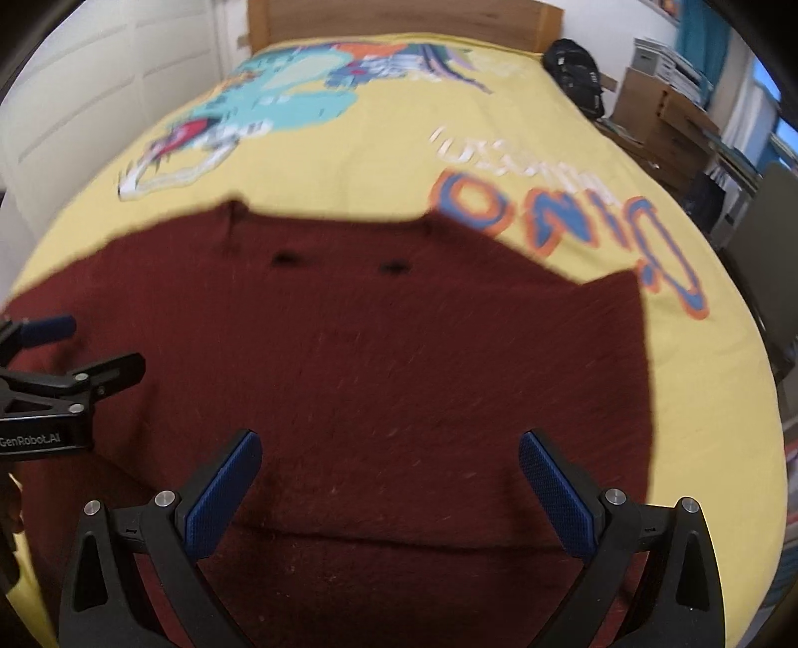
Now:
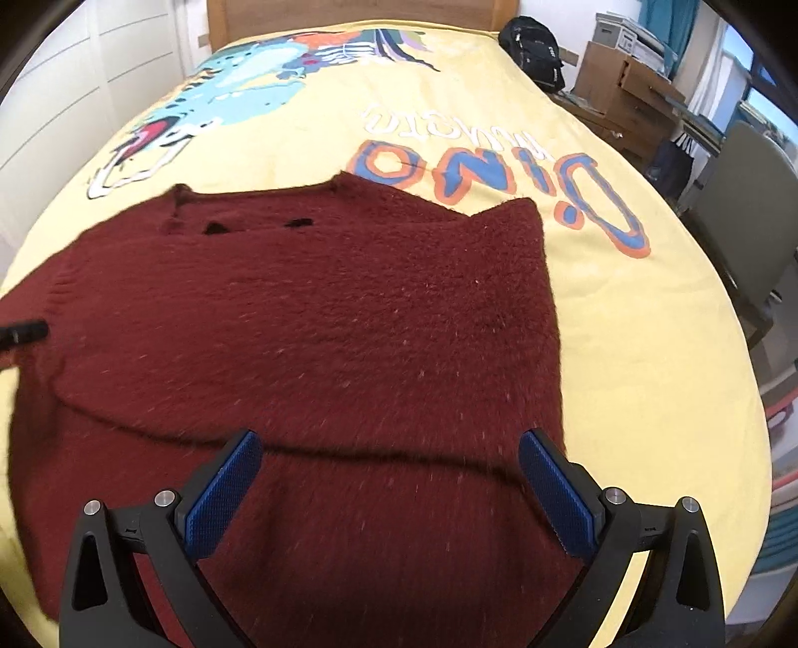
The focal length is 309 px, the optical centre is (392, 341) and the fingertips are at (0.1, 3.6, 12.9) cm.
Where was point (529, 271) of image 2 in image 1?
[638, 356]
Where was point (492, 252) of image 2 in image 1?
[604, 331]
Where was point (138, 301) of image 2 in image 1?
[189, 334]
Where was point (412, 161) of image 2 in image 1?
[498, 201]
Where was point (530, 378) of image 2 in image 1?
[628, 464]
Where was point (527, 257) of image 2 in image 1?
[637, 341]
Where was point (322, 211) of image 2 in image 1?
[418, 255]
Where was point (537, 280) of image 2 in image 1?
[644, 364]
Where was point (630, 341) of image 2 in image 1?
[694, 410]
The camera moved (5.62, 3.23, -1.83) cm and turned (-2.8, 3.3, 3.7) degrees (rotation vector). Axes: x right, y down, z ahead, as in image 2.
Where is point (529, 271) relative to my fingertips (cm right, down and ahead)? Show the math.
Same point in image 1: (638, 356)
Lens distortion: too large to triangulate
Depth ≈ 17.7 cm
Right of the camera ≈ 8.6 cm
Down from the camera ≈ -4.4 cm
From the fingertips = (right, down, depth) − fingertips = (8.6, -4.4, 17.7) − (0.1, 3.6, 12.9) = (8.5, -8.0, 4.8) cm
Between the fingers? no
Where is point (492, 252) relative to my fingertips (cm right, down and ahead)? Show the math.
Same point in image 1: (604, 331)
Lens distortion: too large to triangulate
Depth ≈ 18.8 cm
Right of the camera ≈ 6.4 cm
Down from the camera ≈ -5.8 cm
From the fingertips = (right, down, depth) − fingertips = (6.4, -5.8, 18.8) − (0.1, 3.6, 12.9) = (6.3, -9.4, 5.9) cm
Between the fingers? no
